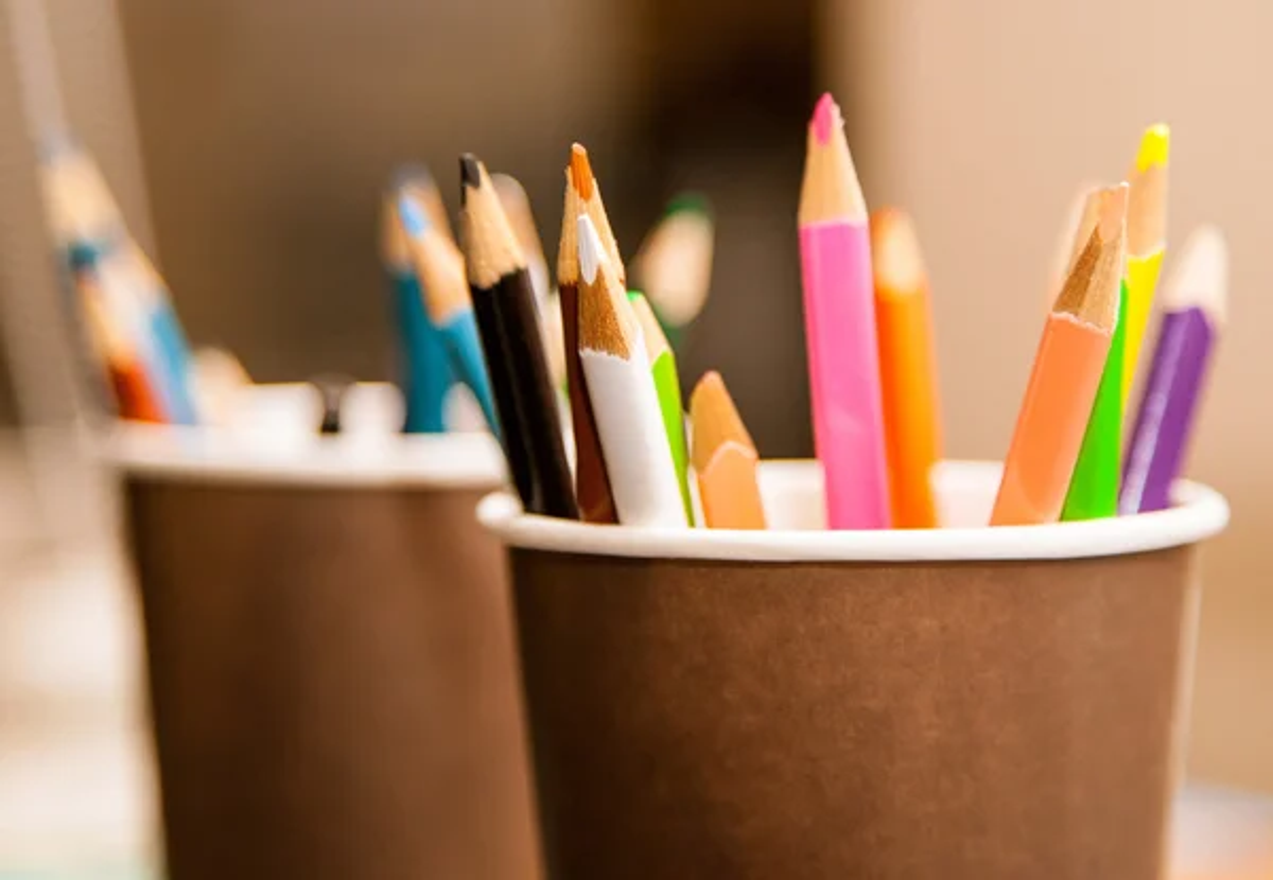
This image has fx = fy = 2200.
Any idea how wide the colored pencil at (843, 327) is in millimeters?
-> 8 millimeters.
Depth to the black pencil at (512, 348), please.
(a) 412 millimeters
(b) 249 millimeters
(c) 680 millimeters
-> (b)
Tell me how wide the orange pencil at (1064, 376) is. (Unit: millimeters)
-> 7 millimeters.
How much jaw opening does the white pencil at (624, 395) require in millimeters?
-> 7 millimeters.
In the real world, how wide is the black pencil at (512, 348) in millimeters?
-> 6 millimeters.
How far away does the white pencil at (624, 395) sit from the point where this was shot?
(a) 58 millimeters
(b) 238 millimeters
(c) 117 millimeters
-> (b)
